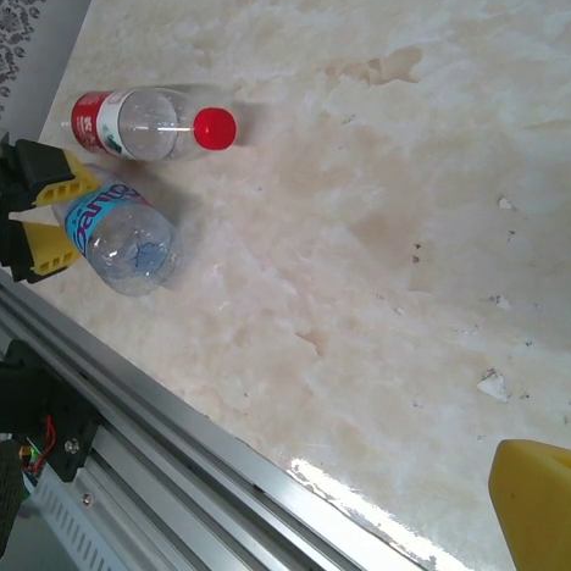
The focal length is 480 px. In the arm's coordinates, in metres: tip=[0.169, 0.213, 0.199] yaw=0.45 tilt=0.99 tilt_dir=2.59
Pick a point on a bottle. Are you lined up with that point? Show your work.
Bottle: at (150, 125)
Spot straight below the gripper: (499, 450)
Offset right in the picture ≈ -0.222 m
Offset up in the picture ≈ 0.264 m
Picture right, in the arm's axes = (cos(yaw), sin(yaw)) = (cos(0.45), sin(0.45)) = (0.900, 0.435)
Picture up, in the arm's axes = (-sin(yaw), cos(yaw)) = (-0.435, 0.900)
Move = offset right × picture right + offset up × picture up = -0.222 × (0.900, 0.435) + 0.264 × (-0.435, 0.900) = (-0.315, 0.141) m
New position = tip + move = (0.169, 0.213) + (-0.315, 0.141) = (-0.146, 0.354) m
Distance to move = √((-0.315)² + 0.141²) = 0.345 m
Lined up (within 0.02 m)? 0.345 ≥ 0.02, so no
